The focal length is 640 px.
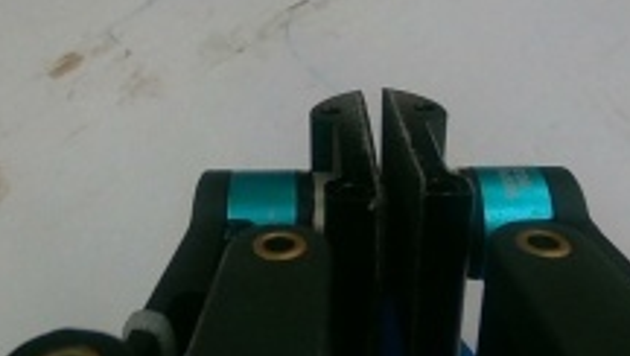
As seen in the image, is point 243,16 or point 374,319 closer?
point 374,319

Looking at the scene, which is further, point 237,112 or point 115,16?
point 115,16

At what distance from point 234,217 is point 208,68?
0.603ft

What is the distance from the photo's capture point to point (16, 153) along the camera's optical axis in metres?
0.254

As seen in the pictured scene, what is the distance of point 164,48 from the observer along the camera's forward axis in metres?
0.274

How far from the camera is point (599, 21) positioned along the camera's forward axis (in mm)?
239

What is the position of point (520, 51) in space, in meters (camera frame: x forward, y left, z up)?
(0.237, -0.077, 0.048)

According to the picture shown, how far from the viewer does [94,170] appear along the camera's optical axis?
242 millimetres

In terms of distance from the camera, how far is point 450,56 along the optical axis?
0.793ft

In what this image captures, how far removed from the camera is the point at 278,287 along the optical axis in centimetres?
6.6

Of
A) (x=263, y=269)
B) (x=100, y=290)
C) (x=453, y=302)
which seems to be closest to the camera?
(x=263, y=269)

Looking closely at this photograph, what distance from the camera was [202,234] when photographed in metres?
0.085

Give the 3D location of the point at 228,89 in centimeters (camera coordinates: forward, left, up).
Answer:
(25.3, 3.5, 3.6)

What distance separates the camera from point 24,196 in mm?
240

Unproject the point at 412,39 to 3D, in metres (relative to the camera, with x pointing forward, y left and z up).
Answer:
(0.251, -0.039, 0.055)

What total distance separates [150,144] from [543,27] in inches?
6.21

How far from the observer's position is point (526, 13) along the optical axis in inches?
9.76

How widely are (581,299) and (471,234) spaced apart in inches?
0.91

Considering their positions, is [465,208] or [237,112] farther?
[237,112]

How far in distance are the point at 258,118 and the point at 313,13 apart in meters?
0.059

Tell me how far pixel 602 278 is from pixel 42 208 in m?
0.213

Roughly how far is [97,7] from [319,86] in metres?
0.127

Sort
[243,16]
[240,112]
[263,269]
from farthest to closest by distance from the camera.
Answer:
[243,16], [240,112], [263,269]
